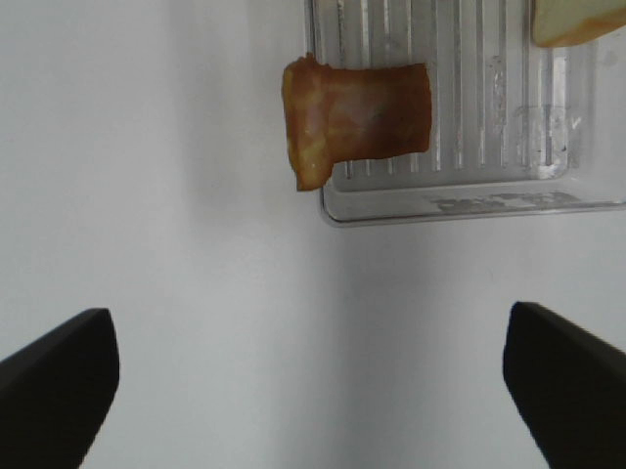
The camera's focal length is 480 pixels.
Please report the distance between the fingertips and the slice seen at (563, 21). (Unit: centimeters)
Distance from the claw tips to the slice seen at (563, 21) is estimated at 17.6 centimetres.
